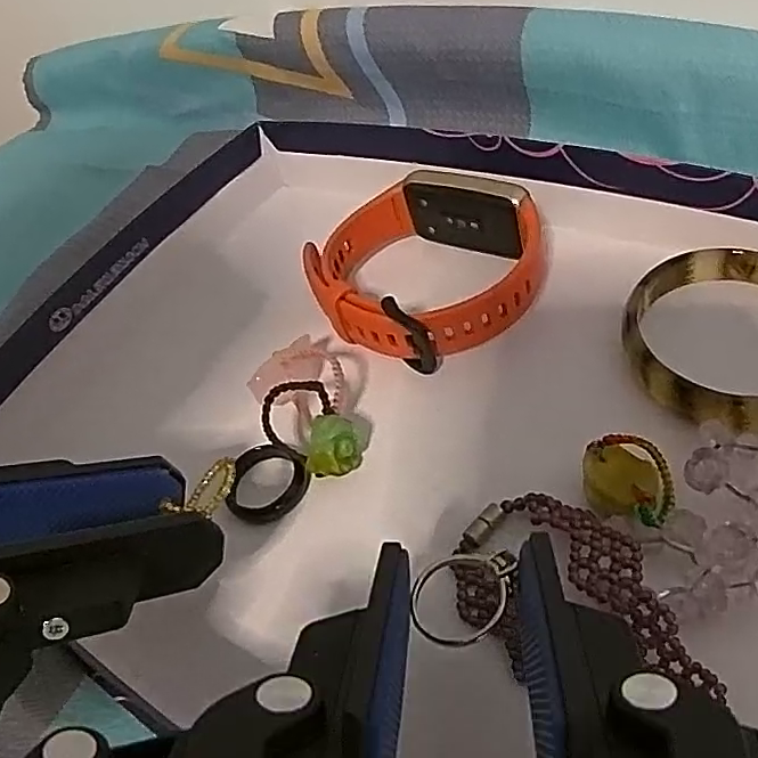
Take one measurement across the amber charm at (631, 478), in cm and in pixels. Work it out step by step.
Physical size: about 2.1 cm
Endpoints: (581, 466), (673, 488)
Size in the image = sqrt((673 - 581)^2 + (488 - 466)^2) = 95 px
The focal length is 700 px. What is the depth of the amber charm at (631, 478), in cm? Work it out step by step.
Distance from the camera = focal length * physical size / size in the image = 700 * 2.1 / 95 = 15.5 cm
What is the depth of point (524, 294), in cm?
18.9
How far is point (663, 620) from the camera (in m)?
0.12
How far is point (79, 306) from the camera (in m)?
0.21
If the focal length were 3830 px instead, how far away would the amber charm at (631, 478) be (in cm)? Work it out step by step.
Distance from the camera = focal length * physical size / size in the image = 3830 * 2.1 / 95 = 84.7 cm
